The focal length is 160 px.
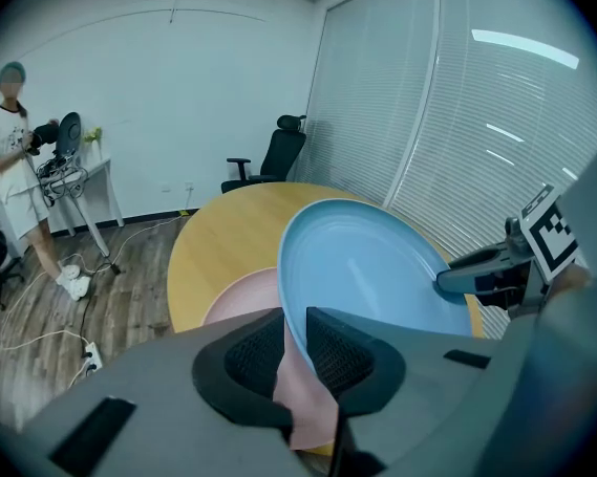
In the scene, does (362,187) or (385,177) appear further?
(362,187)

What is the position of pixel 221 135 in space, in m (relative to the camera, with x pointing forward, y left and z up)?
(1.347, 0.780, 1.048)

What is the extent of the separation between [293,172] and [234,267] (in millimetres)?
1670

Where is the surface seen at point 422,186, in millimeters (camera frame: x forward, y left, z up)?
(713, -672, 279)

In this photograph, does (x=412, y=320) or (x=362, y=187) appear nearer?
(x=412, y=320)

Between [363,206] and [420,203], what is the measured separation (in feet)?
2.666

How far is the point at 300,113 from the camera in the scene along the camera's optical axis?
1.474 m

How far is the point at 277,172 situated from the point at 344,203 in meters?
1.422

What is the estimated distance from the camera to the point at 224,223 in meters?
0.423

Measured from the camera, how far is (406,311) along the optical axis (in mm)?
144

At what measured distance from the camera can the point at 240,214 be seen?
0.480 m

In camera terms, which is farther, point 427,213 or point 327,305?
point 427,213

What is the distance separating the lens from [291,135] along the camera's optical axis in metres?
1.335

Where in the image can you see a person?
(11, 145)

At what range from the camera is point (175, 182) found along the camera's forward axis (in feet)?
4.598

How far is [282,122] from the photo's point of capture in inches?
53.43

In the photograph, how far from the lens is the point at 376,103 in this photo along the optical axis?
79.3 centimetres

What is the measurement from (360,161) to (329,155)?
343mm
